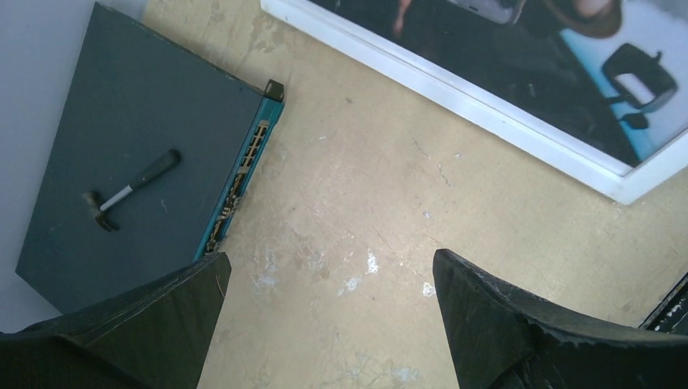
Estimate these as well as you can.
The spot at [311, 66] — depth? Answer in centimeters. Don't use digits. Answer: forty-one centimetres
Which lies at a shorter distance from the camera: the hammer @ [153, 169] or the spot at [521, 169]? Answer: the spot at [521, 169]
How distant is the hammer @ [153, 169] from the spot at [521, 169]? Answer in centimeters. Don't use digits. Answer: forty-three centimetres
Which has more distance from the camera: the spot at [462, 75] or the spot at [303, 217]? Answer: the spot at [303, 217]
